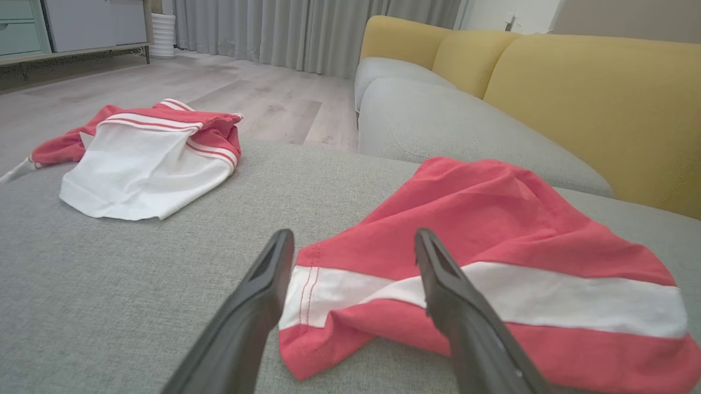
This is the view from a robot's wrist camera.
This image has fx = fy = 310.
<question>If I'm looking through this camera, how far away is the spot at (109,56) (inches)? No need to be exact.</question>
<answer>99 inches</answer>
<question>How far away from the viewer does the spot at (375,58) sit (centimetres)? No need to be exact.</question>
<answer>246 centimetres</answer>
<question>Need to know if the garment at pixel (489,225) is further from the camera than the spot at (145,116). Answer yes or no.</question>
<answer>no</answer>
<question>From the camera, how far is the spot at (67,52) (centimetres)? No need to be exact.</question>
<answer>172 centimetres</answer>
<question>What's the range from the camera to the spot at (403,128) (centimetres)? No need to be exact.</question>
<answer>76 centimetres</answer>
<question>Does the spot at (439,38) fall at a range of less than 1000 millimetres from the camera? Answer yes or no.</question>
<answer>no</answer>
